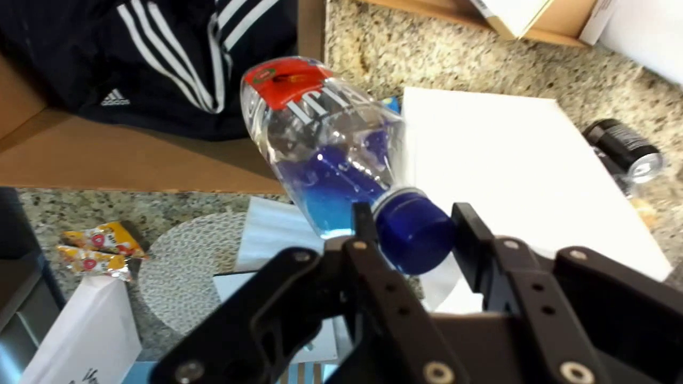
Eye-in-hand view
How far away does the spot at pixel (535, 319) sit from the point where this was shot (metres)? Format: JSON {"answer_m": 0.088}
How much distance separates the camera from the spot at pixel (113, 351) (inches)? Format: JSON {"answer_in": 27.8}
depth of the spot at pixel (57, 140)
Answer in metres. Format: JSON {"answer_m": 0.492}
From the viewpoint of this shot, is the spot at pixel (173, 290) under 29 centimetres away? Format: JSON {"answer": false}
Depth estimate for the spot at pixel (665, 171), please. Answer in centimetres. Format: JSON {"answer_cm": 75.7}
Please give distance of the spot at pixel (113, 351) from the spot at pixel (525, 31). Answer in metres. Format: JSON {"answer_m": 0.847}
